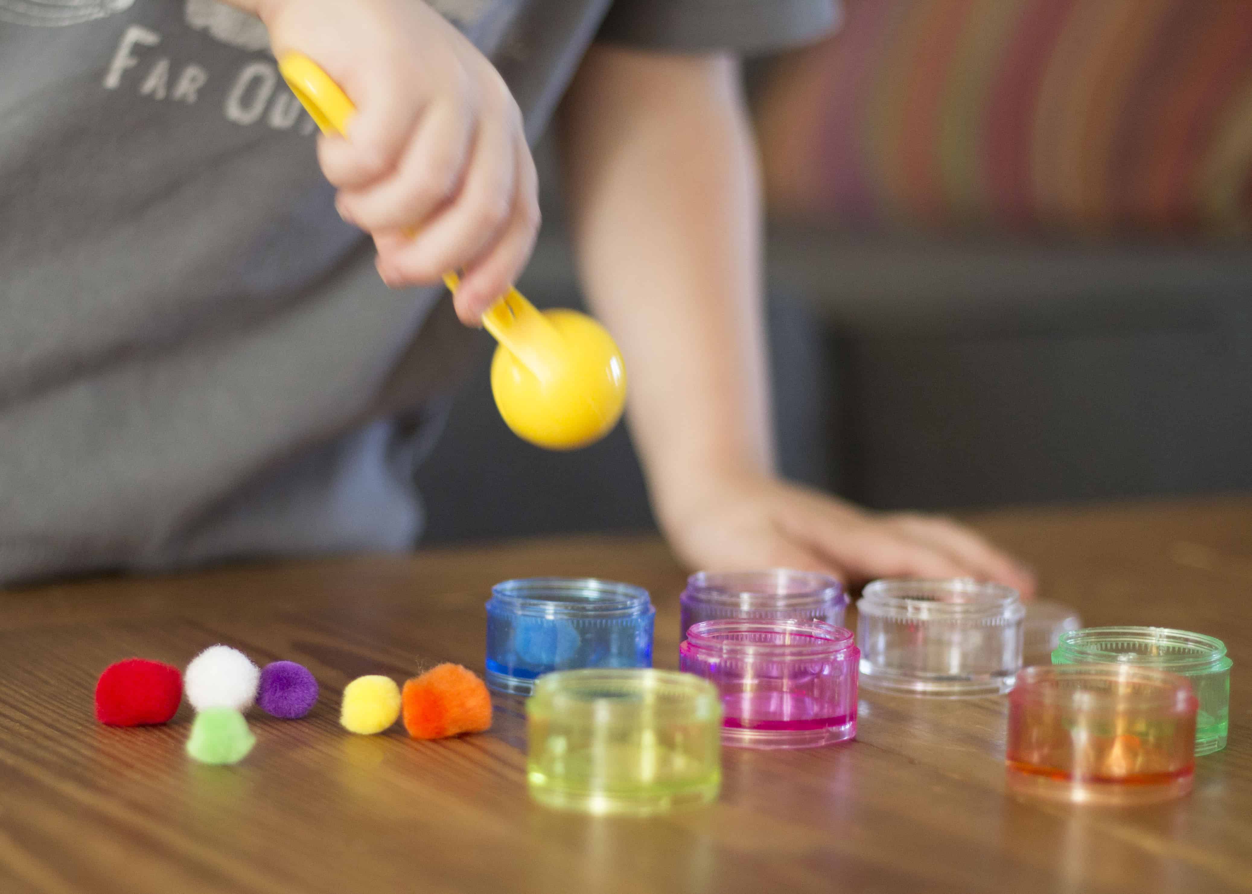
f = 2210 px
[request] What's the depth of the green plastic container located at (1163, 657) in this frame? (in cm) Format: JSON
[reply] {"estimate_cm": 60.3}
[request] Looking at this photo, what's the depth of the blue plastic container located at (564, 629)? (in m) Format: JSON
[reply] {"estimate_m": 0.614}
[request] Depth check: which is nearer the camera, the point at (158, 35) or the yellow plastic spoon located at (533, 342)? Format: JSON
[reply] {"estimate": "yellow plastic spoon located at (533, 342)"}
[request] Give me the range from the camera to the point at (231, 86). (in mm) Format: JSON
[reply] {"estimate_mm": 809}
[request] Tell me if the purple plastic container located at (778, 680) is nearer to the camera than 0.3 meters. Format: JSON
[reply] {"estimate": false}
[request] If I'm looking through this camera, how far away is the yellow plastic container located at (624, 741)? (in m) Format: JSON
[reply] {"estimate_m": 0.519}
